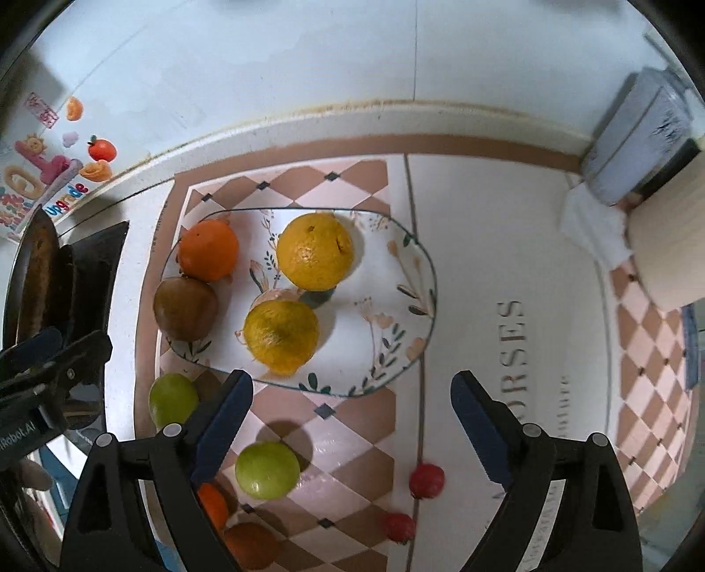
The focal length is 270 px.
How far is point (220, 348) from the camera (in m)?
0.236
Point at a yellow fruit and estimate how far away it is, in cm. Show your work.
Position in the image: (314, 247)
Edge pixels: (288, 224), (342, 279)
Span in the image = sqrt((342 - 288)^2 + (279 - 224)^2) = 77 px
Real span ≈ 6.0 cm
Depth = focal length * real span / span in the image = 270 * 6.0 / 77 = 21.0 cm
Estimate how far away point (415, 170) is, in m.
0.272
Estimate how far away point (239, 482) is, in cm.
16.5
